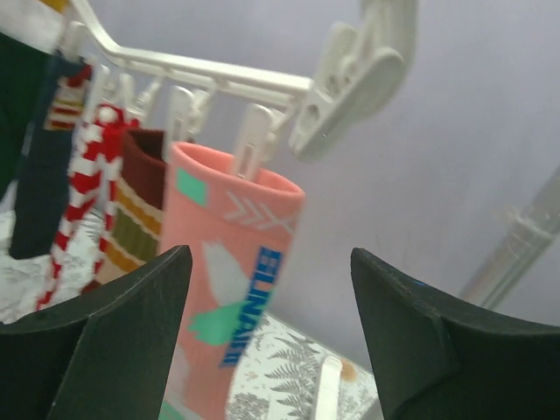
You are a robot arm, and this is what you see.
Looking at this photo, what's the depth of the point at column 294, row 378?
19.2 inches

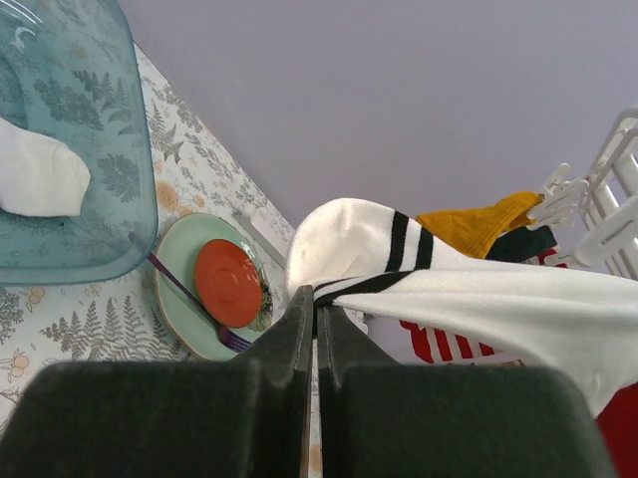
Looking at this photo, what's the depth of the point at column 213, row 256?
19.8 inches

